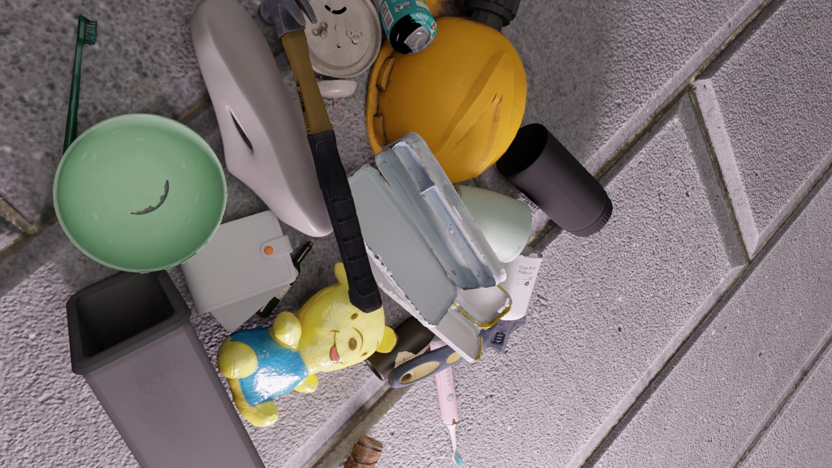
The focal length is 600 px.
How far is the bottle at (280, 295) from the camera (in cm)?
71.1
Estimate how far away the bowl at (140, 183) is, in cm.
58.8
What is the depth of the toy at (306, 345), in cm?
70.7
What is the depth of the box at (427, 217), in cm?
68.8
